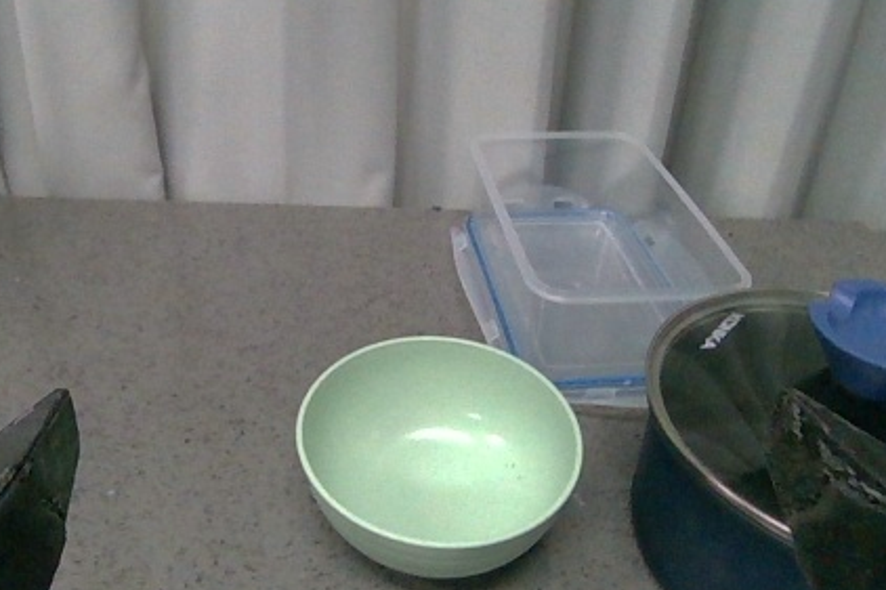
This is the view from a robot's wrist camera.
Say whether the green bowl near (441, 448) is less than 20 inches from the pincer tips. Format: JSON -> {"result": true}
